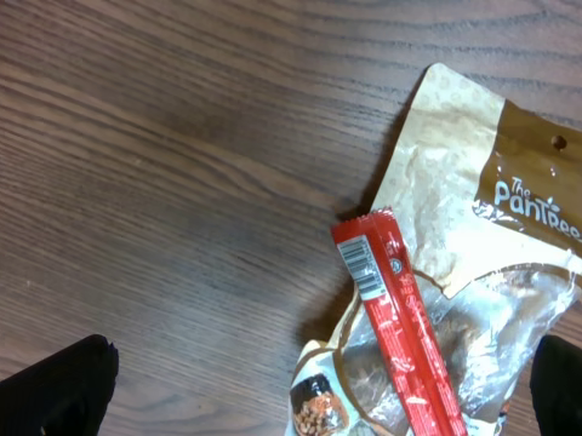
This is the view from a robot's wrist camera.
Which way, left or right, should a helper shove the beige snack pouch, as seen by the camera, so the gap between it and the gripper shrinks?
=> Left
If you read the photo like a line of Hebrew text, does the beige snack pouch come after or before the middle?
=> Before
